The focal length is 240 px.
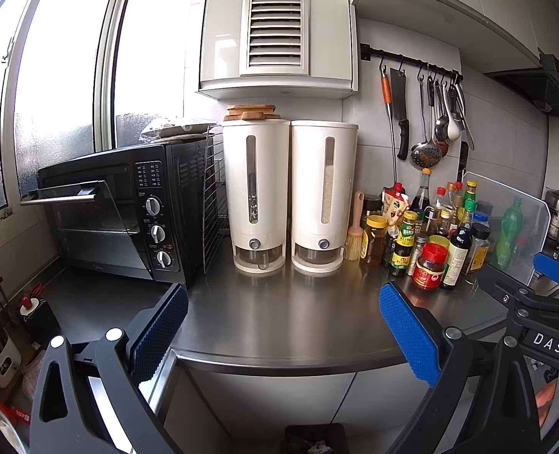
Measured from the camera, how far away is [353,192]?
2.367 ft

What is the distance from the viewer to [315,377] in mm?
418

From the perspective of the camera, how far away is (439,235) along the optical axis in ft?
1.978

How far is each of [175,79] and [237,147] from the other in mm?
524

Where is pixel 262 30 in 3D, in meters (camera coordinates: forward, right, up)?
(0.462, -0.049, 0.521)

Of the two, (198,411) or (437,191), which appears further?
(437,191)

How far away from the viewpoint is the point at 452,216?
1.955 feet

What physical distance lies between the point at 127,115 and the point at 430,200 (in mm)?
1224

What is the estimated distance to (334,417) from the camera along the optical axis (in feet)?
1.758

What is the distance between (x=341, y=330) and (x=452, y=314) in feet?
0.952

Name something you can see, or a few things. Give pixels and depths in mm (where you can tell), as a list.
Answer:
- steel counter (285,316): 478 mm
- black oven (124,217)
- black trash bin (317,448)

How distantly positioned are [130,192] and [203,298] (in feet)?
0.976

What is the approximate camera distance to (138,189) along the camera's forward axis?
44.0 cm

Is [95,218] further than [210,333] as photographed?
Yes

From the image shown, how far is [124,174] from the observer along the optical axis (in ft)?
1.408

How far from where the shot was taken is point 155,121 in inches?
21.30

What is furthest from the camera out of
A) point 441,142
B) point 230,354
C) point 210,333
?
point 441,142

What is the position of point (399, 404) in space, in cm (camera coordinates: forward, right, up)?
(52.1, 38.0, -57.7)
